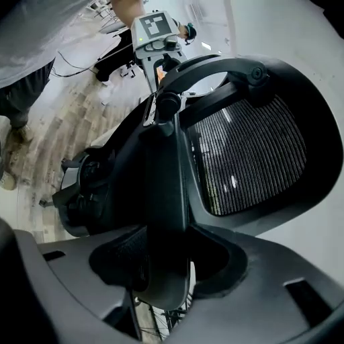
does the point at (82, 134) sit further than 70 centimetres away from the lens
(Y/N)
=> Y.
Relative to the camera, is the point at (107, 109) nearer than the point at (89, 134)? (Y/N)
=> N.
The point at (104, 130) — depth?
=> 133.5 centimetres.
Between the point at (99, 105) and the point at (78, 149), what's closest to the camera?
=> The point at (78, 149).
what depth is the point at (80, 146) at
=> 94.9 centimetres.
Between the point at (99, 105) and the point at (82, 134), what's the distance?
=> 64.4 centimetres.
